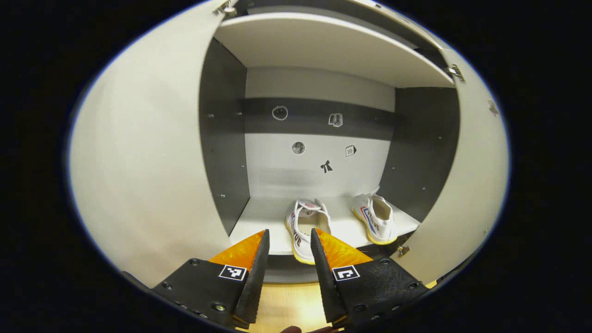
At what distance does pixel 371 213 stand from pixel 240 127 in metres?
0.383

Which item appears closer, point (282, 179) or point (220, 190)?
point (220, 190)

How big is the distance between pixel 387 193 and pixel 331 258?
459 millimetres

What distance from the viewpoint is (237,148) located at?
33.8cm

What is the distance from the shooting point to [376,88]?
34.2cm

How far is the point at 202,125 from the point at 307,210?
25.3 centimetres

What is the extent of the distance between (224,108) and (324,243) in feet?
0.892

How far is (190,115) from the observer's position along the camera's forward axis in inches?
5.02

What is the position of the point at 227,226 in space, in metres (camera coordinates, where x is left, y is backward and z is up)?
(0.133, -0.248, -0.135)

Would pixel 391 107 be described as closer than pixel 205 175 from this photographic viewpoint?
No

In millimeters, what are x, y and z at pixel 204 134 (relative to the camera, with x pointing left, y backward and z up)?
(122, -170, 50)

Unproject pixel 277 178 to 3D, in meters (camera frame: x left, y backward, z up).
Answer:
(0.055, -0.472, -0.043)

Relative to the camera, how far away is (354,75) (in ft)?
1.056

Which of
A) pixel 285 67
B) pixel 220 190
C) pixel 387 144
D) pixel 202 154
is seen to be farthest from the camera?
pixel 387 144

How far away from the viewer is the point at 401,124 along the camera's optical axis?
0.355 metres

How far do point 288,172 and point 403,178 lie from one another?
0.364 meters

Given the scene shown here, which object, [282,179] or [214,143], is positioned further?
[282,179]

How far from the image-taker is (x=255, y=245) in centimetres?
11.0

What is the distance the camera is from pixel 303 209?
0.927ft

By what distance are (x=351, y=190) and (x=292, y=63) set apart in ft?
1.665

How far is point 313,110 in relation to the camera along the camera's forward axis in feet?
1.231

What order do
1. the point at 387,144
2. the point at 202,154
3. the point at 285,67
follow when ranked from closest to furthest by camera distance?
the point at 202,154 < the point at 285,67 < the point at 387,144

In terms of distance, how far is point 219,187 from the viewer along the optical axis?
230mm
